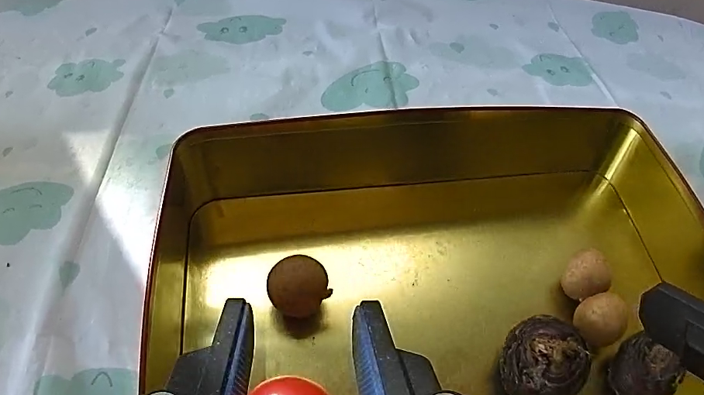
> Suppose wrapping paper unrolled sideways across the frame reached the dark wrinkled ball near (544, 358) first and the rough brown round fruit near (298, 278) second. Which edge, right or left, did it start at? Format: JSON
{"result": "right"}
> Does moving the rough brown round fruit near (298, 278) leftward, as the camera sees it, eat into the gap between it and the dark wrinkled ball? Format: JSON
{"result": "no"}
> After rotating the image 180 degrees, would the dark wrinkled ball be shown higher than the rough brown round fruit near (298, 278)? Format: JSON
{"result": "yes"}
